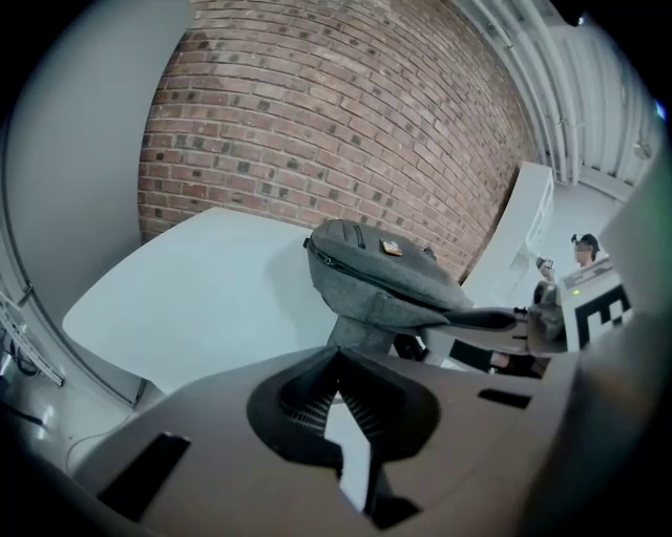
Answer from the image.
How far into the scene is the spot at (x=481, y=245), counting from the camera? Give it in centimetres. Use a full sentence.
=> From where the picture was taken, the spot at (x=481, y=245) is about 109.4 centimetres away.
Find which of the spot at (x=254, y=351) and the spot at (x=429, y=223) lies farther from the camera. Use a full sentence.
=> Of the spot at (x=254, y=351) and the spot at (x=429, y=223), the more remote from the camera is the spot at (x=429, y=223).
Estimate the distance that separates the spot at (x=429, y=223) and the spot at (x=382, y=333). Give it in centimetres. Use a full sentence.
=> The distance separating the spot at (x=429, y=223) and the spot at (x=382, y=333) is roughly 89.9 centimetres.
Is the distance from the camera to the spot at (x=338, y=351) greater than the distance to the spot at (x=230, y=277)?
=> no
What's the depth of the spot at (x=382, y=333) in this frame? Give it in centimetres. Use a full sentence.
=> The spot at (x=382, y=333) appears at a camera distance of 15.7 centimetres.
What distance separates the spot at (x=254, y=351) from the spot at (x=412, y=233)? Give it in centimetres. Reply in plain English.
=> Straight-line distance, the spot at (x=254, y=351) to the spot at (x=412, y=233): 90.0 centimetres.
